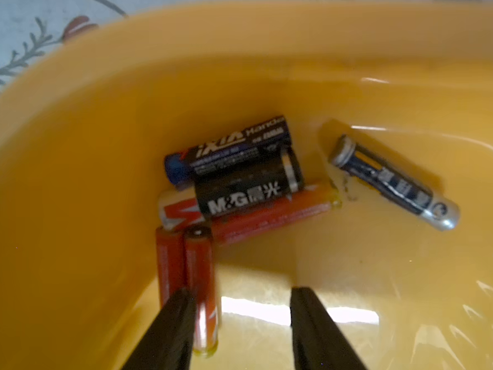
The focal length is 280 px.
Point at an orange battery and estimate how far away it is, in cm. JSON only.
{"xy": [200, 281], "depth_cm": 9.2}
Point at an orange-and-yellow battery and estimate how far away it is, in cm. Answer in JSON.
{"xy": [170, 246], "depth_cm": 9.2}
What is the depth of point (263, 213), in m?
0.089
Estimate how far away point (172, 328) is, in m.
0.073
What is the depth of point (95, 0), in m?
0.095
